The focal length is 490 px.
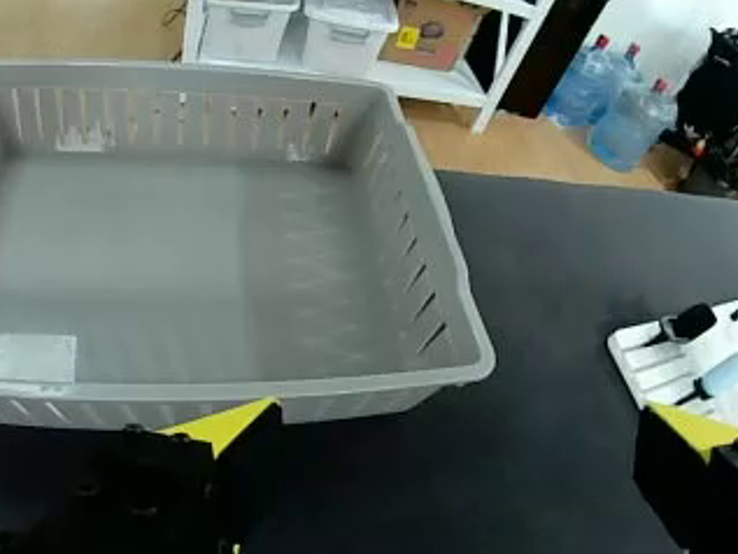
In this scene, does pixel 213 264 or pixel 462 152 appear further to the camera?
pixel 462 152

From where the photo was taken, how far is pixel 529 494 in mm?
275

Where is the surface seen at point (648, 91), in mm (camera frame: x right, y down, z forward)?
(1208, -808, 1785)

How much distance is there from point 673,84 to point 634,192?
250.3cm

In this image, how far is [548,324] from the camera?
366 millimetres

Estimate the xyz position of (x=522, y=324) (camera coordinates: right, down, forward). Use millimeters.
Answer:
(116, 38, 360)

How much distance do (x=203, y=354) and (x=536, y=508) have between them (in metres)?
0.222

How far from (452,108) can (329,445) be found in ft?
6.204

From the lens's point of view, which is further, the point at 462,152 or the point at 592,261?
the point at 462,152

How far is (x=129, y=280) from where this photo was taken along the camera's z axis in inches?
11.63

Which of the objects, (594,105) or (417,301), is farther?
(594,105)

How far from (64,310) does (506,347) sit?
0.303 metres

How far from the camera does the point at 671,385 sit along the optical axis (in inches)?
13.61

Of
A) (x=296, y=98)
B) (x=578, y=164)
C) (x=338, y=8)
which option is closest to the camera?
(x=296, y=98)

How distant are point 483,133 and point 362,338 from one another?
5.733 ft

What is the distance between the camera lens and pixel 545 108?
2085 mm

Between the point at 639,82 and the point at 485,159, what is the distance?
915mm

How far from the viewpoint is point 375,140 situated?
0.366 metres

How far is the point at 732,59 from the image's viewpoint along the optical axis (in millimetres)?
1602

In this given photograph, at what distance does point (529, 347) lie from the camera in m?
0.348

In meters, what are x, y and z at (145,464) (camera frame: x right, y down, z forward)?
(-0.039, 0.032, 0.073)

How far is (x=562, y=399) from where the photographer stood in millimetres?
326

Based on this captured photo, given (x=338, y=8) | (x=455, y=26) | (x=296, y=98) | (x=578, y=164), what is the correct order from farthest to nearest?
(x=578, y=164) → (x=455, y=26) → (x=338, y=8) → (x=296, y=98)
